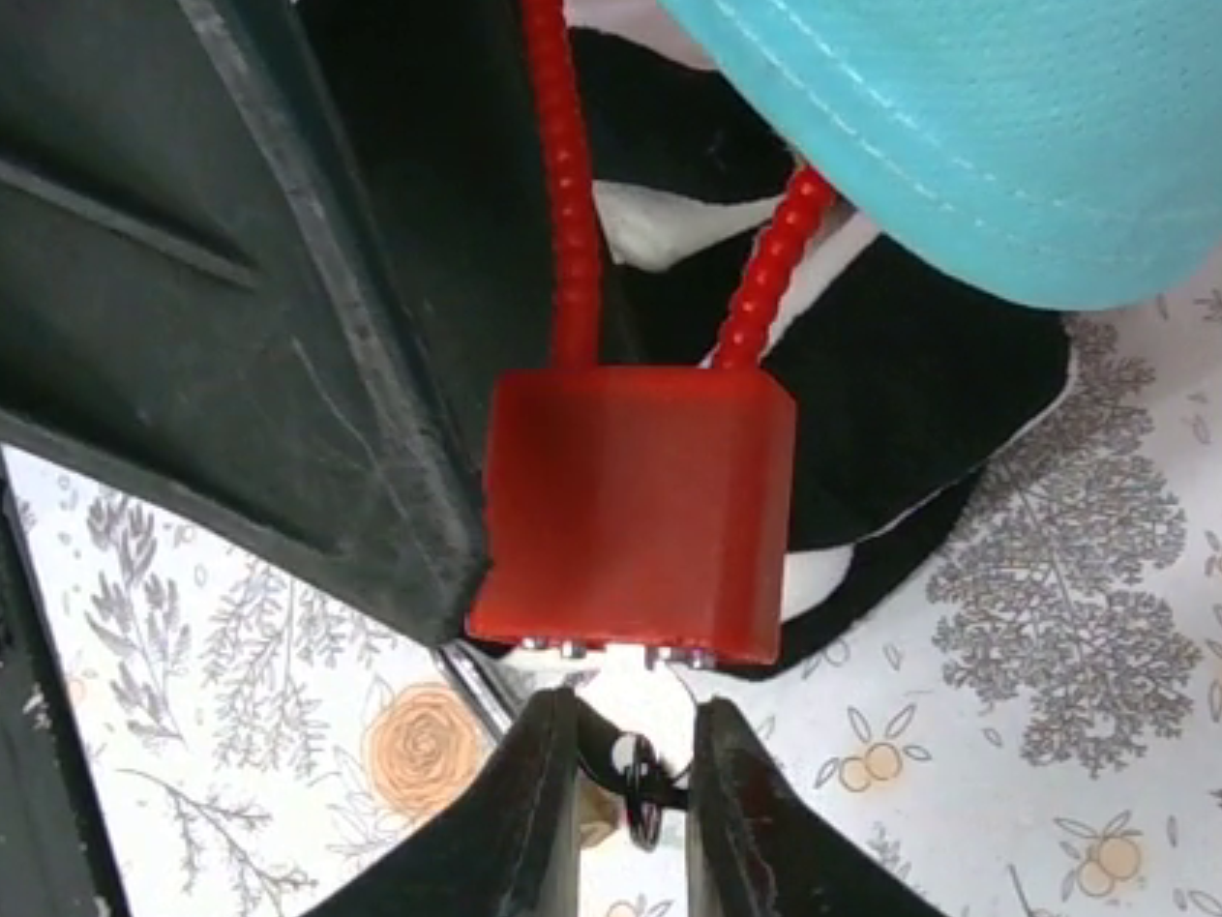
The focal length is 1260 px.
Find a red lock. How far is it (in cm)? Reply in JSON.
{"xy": [637, 451], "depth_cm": 12.9}
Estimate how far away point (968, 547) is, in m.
0.33
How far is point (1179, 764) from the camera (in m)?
0.30
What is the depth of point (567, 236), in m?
0.14
